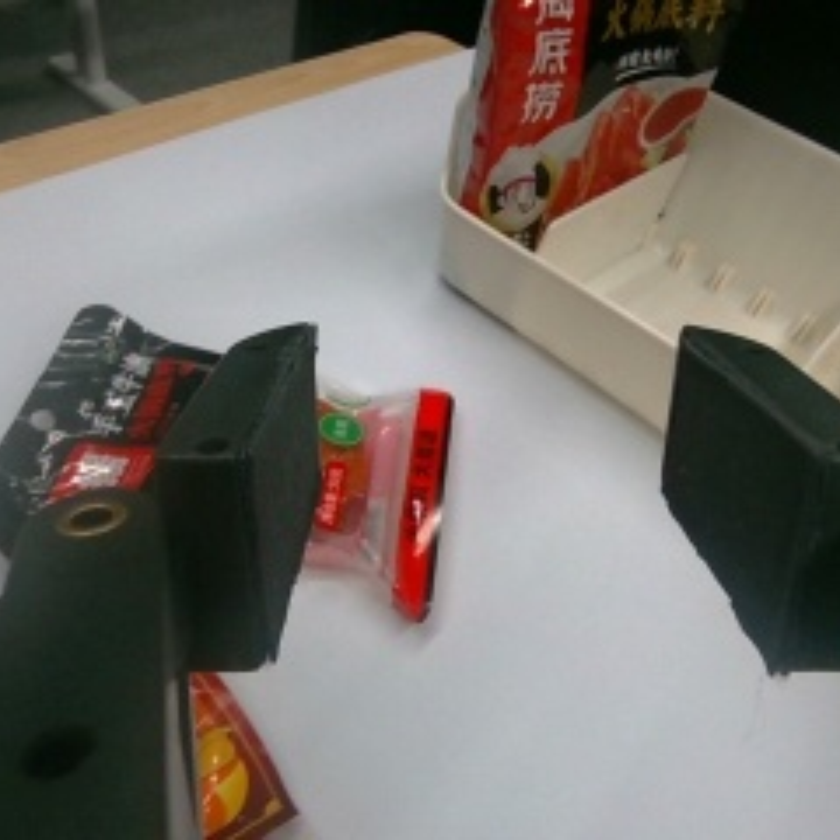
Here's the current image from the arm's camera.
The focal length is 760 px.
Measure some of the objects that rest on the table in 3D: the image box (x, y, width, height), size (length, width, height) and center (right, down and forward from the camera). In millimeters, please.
red clear snack packet: [304, 385, 151, 238], [98, 51, 23], [-16, 24, 279] mm

